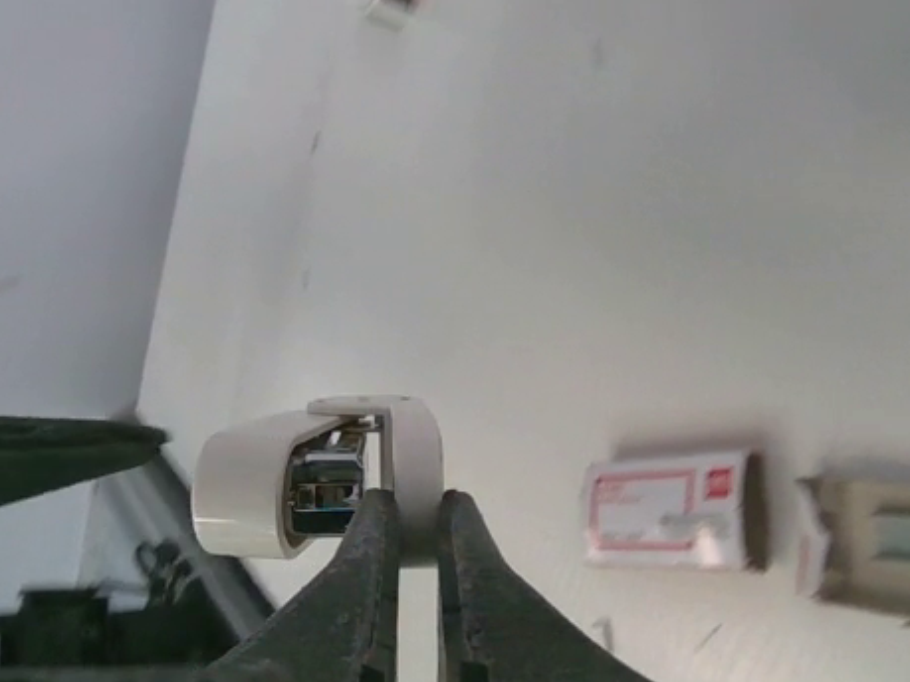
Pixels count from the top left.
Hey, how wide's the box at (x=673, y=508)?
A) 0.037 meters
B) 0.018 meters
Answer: A
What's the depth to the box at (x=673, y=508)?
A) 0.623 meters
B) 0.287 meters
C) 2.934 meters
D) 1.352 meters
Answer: B
